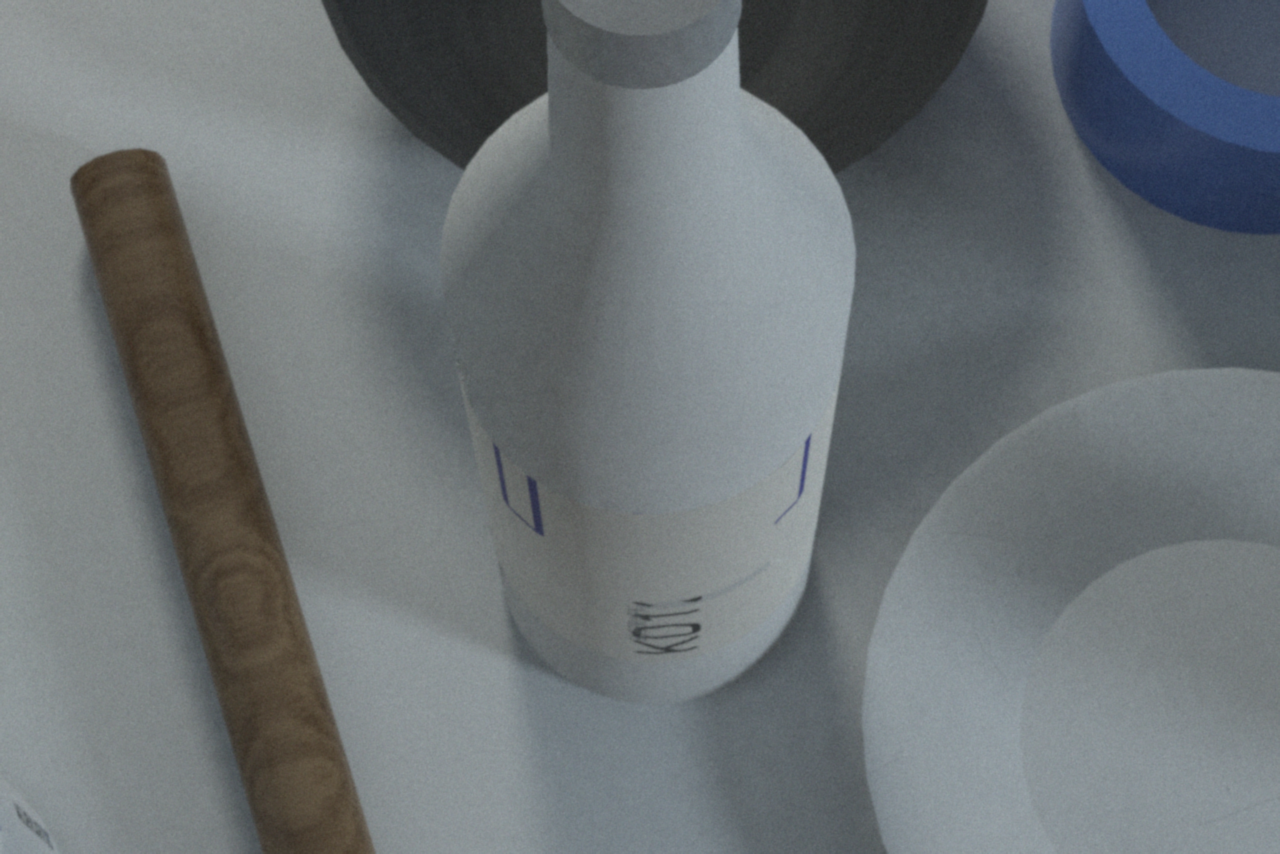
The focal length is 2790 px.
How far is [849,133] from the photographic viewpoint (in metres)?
0.692

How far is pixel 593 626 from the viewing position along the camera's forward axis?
2.019 ft

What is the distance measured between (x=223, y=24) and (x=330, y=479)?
13.1 centimetres

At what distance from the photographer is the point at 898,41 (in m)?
0.708

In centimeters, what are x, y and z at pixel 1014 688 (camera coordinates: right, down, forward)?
(9.0, 6.3, 66.8)

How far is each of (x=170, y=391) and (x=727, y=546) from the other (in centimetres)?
17.5

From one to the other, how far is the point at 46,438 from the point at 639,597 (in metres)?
0.188

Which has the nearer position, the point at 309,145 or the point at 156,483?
the point at 156,483

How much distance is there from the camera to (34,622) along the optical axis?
682mm

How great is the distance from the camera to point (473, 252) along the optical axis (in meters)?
0.494

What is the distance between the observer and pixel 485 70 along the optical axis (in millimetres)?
721

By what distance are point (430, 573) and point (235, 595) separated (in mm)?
52

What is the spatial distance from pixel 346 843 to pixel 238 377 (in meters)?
0.130

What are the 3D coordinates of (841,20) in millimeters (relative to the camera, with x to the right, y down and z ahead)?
(52, -106, 726)

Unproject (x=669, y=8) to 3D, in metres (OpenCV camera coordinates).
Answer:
(0.004, -0.060, 0.399)

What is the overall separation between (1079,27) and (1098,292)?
0.067 m

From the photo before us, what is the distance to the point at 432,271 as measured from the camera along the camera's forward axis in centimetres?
71.2

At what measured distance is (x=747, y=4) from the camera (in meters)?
0.732

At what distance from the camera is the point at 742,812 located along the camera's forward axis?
664mm
